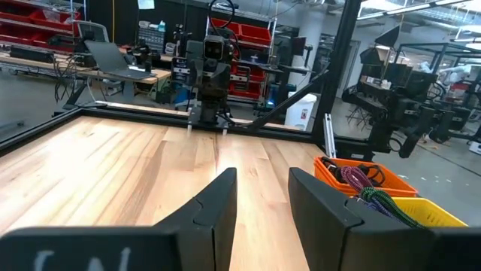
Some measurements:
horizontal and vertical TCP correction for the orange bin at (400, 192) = Right by 25.9 cm, down by 17.3 cm
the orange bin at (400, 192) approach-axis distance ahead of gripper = 26.0 cm
